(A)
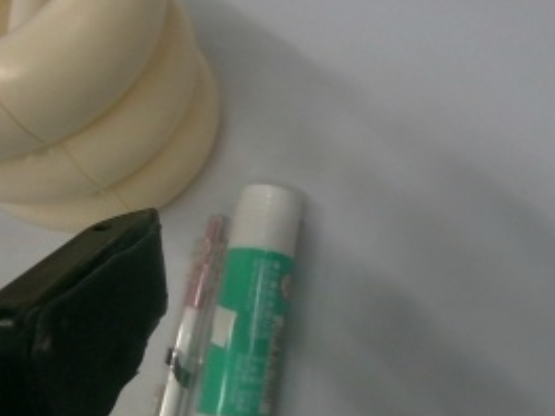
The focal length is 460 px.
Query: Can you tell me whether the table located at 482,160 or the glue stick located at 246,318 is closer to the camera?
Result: glue stick
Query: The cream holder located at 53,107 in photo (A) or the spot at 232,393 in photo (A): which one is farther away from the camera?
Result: spot at 232,393 in photo (A)
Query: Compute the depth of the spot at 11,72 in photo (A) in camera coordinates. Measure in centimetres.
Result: 11.8
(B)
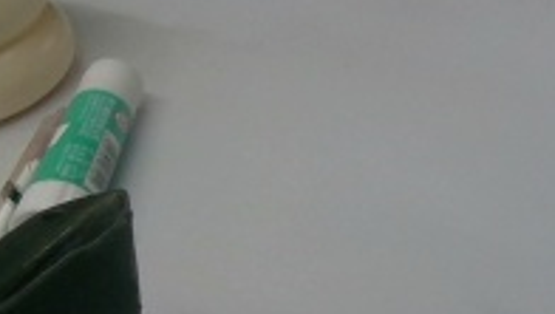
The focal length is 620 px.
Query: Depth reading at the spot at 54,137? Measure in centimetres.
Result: 25.1
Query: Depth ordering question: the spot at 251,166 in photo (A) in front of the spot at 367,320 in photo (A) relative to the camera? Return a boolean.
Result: False
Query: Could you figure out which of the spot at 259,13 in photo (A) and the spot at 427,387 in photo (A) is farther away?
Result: spot at 259,13 in photo (A)
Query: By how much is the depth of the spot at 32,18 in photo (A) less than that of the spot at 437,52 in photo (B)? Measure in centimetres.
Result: 18.5
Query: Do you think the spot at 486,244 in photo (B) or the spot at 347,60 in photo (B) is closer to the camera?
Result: spot at 486,244 in photo (B)
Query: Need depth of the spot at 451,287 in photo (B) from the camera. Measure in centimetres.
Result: 19.3
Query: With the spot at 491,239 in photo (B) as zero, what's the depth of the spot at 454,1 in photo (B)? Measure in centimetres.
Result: 13.6
